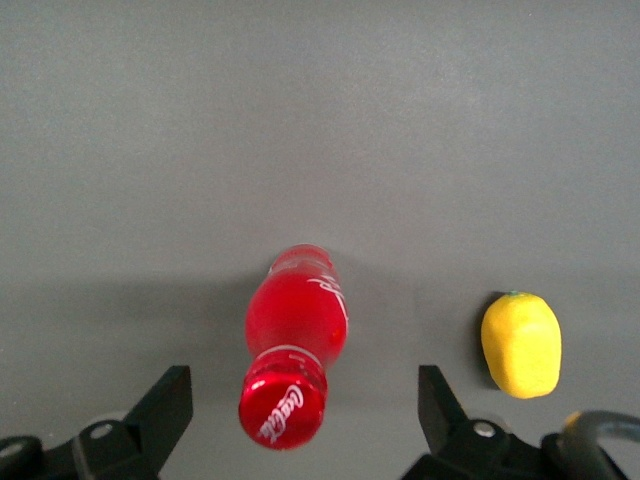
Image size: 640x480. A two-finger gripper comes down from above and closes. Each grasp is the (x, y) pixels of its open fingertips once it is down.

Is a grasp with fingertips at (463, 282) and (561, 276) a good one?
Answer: No

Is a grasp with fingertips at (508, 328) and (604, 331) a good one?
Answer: No

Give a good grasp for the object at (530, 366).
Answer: [[464, 336], [562, 332]]

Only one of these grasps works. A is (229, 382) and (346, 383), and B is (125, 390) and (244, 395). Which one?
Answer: A

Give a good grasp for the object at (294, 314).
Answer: [[259, 448], [321, 272]]

